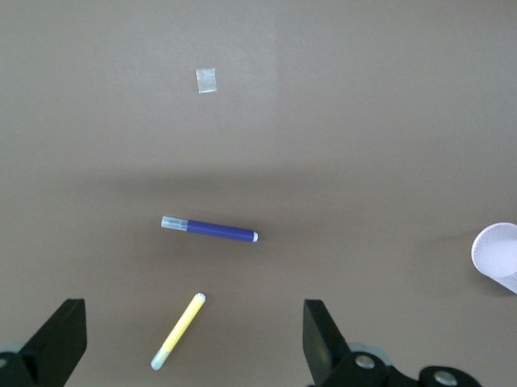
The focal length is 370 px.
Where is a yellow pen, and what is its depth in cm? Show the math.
Pixel: (177, 330)
Endpoints: (153, 368), (203, 294)
Size in pixels = sqrt((203 - 153)^2 + (368 - 294)^2) = 89 px
True size: about 13.4 cm
Depth = focal length * true size / size in pixels = 370 * 13.4 / 89 = 55.7 cm
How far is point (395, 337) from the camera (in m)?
0.542
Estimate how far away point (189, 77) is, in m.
0.483
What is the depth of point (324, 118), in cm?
49.1
